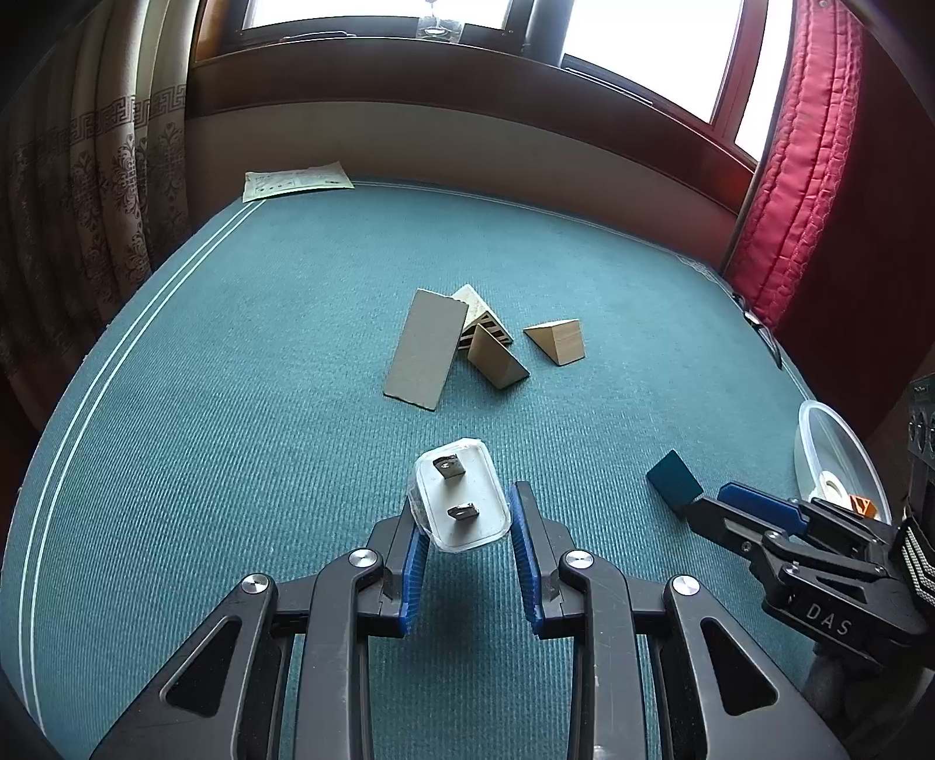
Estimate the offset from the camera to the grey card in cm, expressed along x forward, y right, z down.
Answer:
(18.5, -2.1, -2.5)
